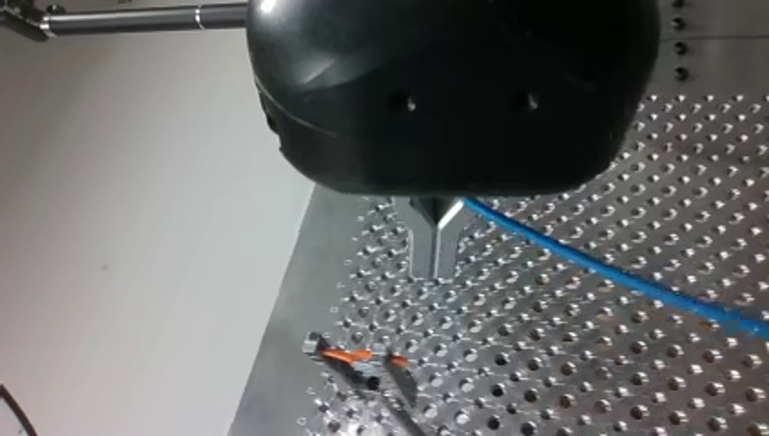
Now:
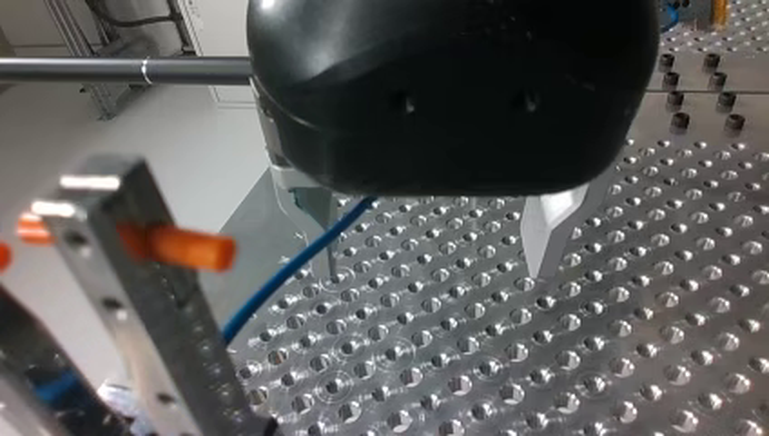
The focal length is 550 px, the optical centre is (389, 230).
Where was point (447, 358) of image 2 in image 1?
[470, 282]
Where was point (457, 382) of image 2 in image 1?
[477, 296]
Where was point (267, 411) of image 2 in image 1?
[369, 320]
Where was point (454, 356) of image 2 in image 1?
[474, 281]
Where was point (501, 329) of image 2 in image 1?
[502, 261]
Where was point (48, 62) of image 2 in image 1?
[113, 18]
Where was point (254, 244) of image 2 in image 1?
[337, 206]
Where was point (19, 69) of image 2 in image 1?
[89, 26]
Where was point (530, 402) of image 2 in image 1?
[518, 306]
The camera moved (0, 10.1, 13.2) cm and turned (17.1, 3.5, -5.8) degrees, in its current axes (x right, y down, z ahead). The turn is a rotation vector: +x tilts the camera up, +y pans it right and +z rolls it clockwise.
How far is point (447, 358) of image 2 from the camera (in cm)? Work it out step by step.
Same point in image 1: (470, 282)
Lens distortion: small
Without the rotation = (470, 282) rotated by (-17.1, -3.5, 5.8) degrees = (426, 464)
Parallax in y = 464 − 358 = 106 px
Pixels from centre = 464 − 230 = 234 px
Depth = (focal length × move down − pixels from centre × move ahead) ÷ parallax = (550 × 10.1 − 234 × 13.2) ÷ 106 = (5555 − 3088.8) ÷ 106 = 2466.2 ÷ 106 = 23.3 cm
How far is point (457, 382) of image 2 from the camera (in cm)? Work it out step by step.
Same point in image 1: (477, 296)
Lens distortion: small
Without the rotation = (477, 296) rotated by (-17.1, -3.5, 5.8) degrees = (432, 481)
Parallax in y = 481 − 382 = 99 px
Pixels from centre = 481 − 230 = 251 px
Depth = (focal length × move down − pixels from centre × move ahead) ÷ parallax = (550 × 10.1 − 251 × 13.2) ÷ 99 = (5555 − 3313.2) ÷ 99 = 2241.8 ÷ 99 = 22.6 cm
